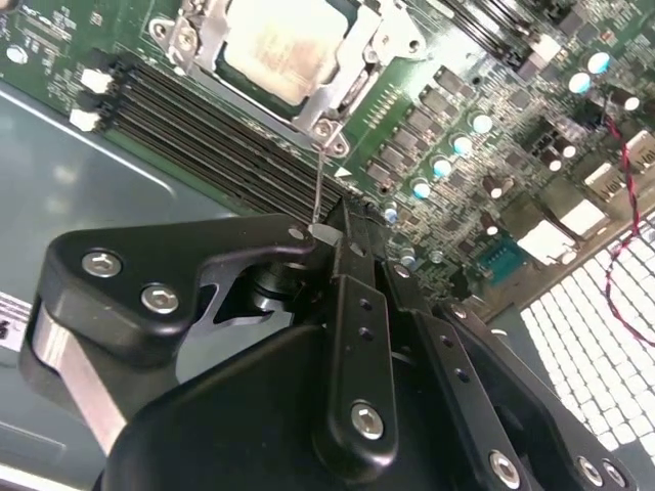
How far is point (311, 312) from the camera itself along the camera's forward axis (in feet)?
0.345

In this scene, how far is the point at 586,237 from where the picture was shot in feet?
0.614

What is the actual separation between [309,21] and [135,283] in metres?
0.136

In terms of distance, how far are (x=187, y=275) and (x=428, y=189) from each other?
0.487 ft

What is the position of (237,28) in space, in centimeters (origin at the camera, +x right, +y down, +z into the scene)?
(-3.6, -8.8, 16.5)

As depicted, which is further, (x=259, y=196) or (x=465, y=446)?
(x=259, y=196)

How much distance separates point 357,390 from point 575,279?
0.161 metres

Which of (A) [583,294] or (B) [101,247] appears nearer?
(B) [101,247]

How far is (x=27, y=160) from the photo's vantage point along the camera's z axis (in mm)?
198

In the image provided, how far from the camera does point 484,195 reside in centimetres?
20.9

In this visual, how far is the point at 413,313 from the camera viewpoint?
0.100m

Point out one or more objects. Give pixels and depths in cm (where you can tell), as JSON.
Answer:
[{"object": "thin wire locking lever", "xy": [320, 174]}, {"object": "cpu cover", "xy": [353, 56], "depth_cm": 17.0}]

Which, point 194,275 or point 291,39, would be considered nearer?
point 194,275

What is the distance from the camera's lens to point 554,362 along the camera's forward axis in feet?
0.569

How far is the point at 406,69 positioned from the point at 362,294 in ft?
0.403

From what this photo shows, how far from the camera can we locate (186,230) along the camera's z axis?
0.089m

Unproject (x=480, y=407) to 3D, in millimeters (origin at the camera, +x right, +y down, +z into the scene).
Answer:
(29, 31, 76)

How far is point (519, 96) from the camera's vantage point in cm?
18.0
